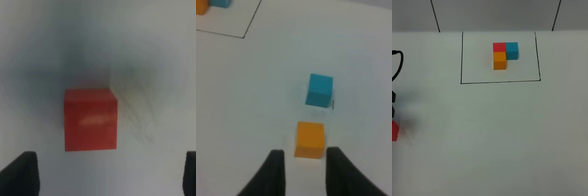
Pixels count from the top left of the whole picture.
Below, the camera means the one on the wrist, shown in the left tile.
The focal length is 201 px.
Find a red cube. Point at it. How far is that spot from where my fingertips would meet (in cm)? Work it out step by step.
Where the fingertips would meet: at (113, 157), depth ≈ 11.7 cm
Red cube: at (91, 119), depth ≈ 17.7 cm
Ahead = object depth - fingertip depth = 17.7 - 11.7 = 6.0 cm
Right of the fingertips ≈ -1.7 cm
Down from the fingertips ≈ -1.3 cm
Straight-line distance = √(ahead² + right² + down²) = √(6.0² + (-1.7)² + (-1.3)²) = 6.4 cm
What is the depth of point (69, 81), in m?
0.221
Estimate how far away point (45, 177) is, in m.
0.251
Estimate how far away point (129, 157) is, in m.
0.253
